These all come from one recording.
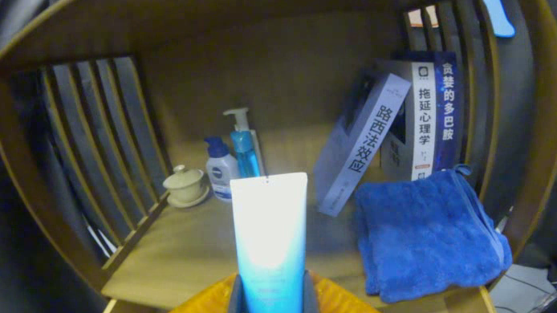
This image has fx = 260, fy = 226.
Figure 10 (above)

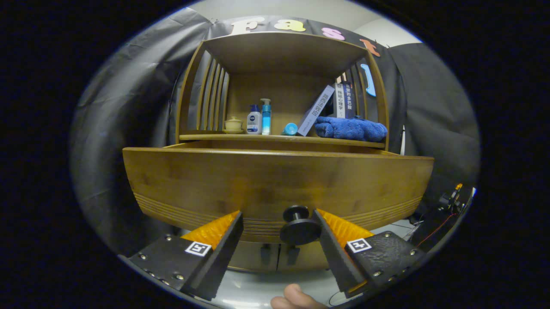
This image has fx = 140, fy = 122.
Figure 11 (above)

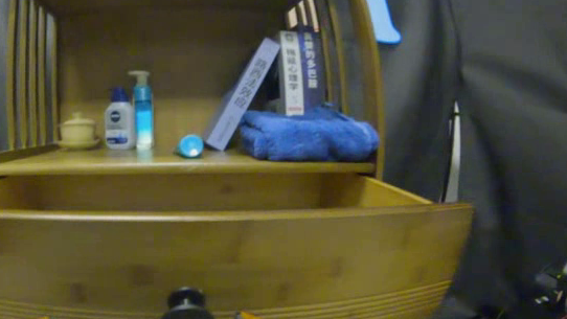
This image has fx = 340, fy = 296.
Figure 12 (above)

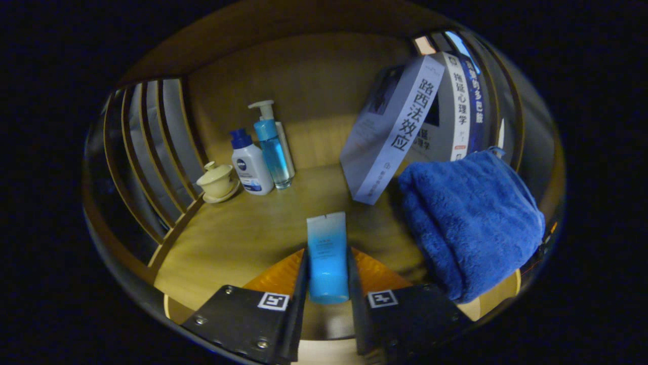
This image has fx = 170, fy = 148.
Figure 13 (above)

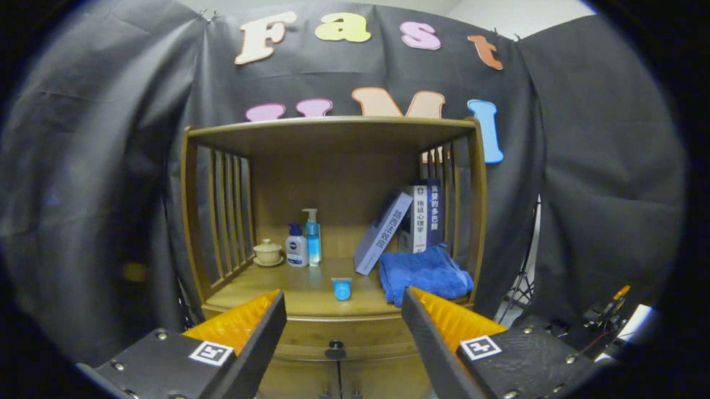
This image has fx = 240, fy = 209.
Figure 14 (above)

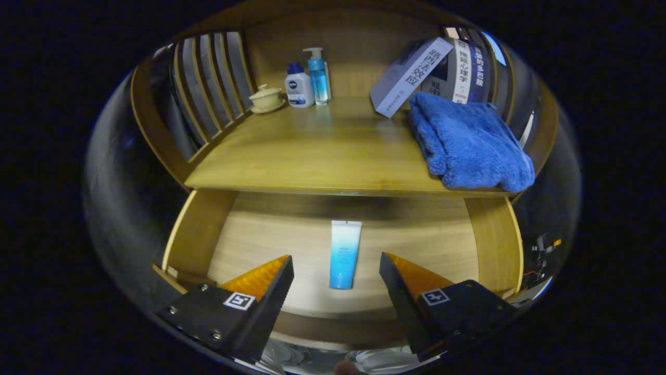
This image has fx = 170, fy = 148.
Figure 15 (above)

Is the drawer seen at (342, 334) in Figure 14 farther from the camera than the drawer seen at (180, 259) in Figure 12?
yes
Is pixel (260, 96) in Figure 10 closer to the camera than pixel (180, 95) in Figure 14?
yes
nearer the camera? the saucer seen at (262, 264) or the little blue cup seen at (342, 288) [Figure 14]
the little blue cup
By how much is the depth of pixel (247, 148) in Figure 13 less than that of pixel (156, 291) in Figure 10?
4.1 cm
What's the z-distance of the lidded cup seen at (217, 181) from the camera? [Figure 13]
24.9 cm
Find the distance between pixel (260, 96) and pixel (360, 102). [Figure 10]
19.0 cm
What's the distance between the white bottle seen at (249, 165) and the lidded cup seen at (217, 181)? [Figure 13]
7.9 cm
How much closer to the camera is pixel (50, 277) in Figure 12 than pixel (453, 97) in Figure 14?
62.4 cm
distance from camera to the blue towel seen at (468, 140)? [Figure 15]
13.9 cm
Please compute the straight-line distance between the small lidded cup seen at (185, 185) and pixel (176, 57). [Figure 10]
28.7 cm
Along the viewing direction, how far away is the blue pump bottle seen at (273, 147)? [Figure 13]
25.1 cm
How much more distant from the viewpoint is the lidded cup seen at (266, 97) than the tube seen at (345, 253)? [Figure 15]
6.1 cm
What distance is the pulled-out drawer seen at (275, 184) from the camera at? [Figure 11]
12.9 cm
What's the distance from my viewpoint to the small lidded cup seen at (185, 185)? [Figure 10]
45.2 cm
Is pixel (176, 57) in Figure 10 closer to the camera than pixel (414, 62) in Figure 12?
yes
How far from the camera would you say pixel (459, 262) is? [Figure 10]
18.7 cm
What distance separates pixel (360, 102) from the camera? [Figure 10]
38.0 cm
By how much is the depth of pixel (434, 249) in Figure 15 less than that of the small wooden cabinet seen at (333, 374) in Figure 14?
9.8 cm
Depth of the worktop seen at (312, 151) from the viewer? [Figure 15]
22.4 cm
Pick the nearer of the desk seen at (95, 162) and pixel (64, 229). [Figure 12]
pixel (64, 229)
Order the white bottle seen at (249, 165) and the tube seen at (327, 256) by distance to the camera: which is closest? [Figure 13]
the tube
